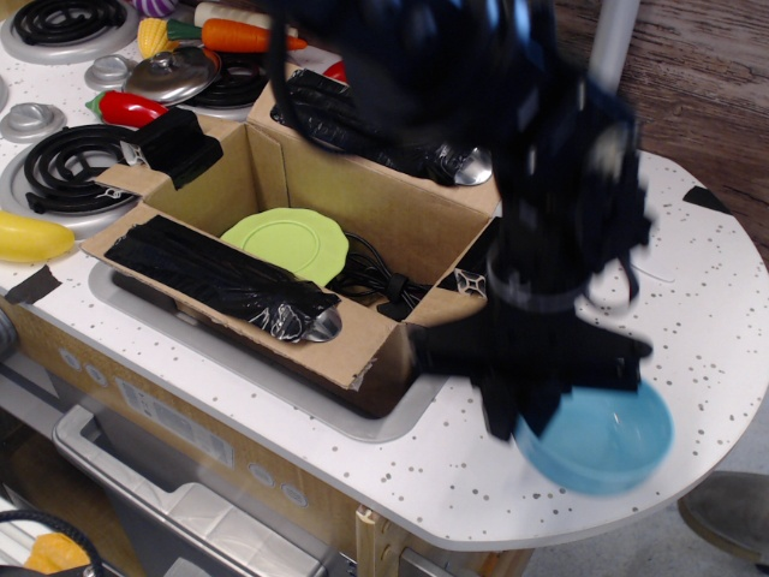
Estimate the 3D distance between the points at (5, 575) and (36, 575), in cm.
1.1
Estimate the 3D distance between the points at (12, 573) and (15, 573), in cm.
0.1
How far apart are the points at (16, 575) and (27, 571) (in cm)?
0.4
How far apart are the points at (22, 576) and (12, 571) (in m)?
0.004
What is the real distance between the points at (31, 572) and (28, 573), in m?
0.001
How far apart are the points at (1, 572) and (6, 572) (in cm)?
0.2
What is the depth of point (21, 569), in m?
0.26
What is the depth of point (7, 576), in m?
0.26
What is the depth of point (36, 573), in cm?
26.0
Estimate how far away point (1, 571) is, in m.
0.26
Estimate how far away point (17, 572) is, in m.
0.26
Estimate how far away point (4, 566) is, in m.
0.26
